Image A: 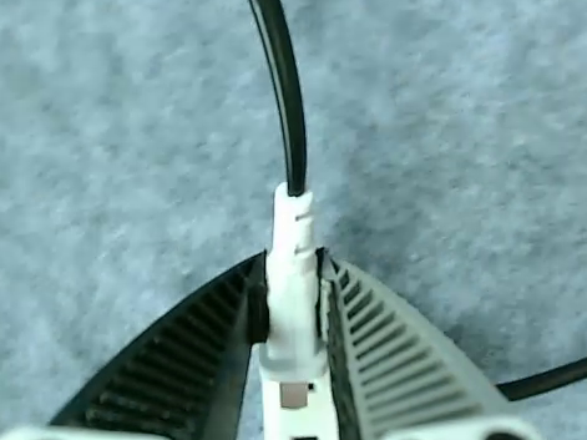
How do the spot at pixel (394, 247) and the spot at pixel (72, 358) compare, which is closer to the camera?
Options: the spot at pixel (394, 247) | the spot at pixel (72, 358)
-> the spot at pixel (394, 247)
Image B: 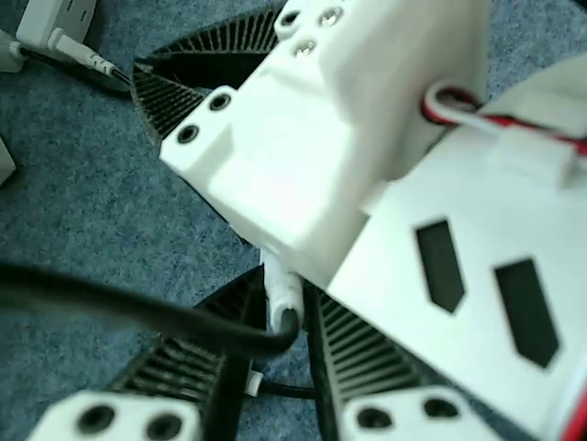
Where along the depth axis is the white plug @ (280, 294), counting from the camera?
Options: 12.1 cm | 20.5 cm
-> 12.1 cm
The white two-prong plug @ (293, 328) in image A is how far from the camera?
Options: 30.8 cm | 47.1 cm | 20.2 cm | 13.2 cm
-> 13.2 cm
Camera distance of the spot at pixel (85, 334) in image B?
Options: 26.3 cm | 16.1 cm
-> 26.3 cm
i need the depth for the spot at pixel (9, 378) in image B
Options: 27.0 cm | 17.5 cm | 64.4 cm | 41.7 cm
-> 27.0 cm
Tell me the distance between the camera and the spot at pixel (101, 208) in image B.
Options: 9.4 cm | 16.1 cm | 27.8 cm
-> 27.8 cm
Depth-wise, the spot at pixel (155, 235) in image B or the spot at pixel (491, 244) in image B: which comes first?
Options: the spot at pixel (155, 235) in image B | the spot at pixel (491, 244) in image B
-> the spot at pixel (491, 244) in image B
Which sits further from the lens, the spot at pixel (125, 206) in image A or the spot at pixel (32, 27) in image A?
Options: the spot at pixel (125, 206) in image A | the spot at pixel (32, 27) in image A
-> the spot at pixel (125, 206) in image A
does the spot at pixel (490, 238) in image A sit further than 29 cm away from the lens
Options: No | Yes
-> No
